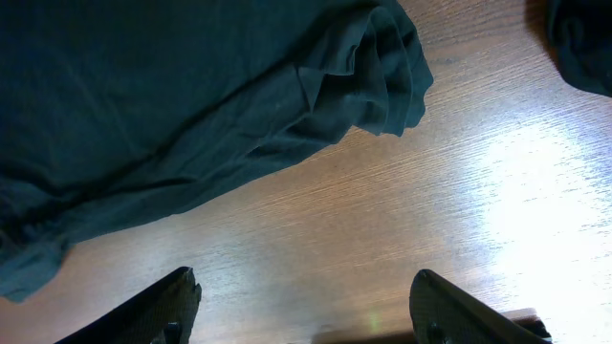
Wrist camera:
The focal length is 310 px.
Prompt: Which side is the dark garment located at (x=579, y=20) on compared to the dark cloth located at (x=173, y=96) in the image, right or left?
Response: Right

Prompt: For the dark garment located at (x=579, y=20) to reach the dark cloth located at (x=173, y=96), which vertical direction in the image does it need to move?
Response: Down

